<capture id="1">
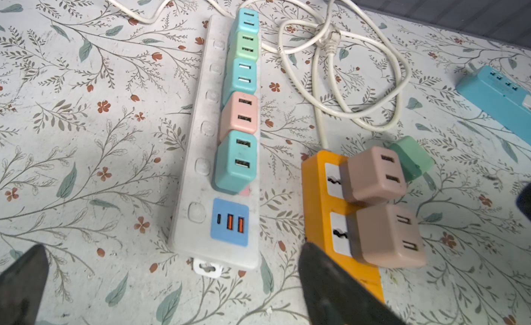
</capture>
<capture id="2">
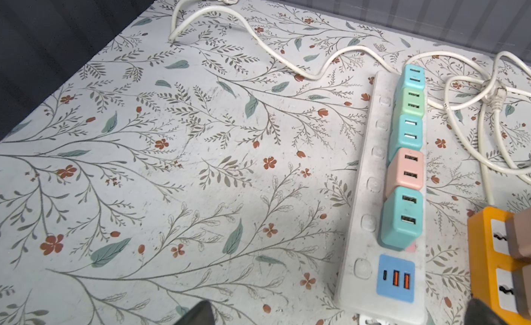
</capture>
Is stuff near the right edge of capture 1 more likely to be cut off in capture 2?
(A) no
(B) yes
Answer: (B)
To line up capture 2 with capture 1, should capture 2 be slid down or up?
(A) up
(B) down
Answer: (A)
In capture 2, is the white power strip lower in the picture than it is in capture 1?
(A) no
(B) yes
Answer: (B)
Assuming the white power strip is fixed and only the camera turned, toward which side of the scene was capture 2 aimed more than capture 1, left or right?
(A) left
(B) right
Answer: (A)
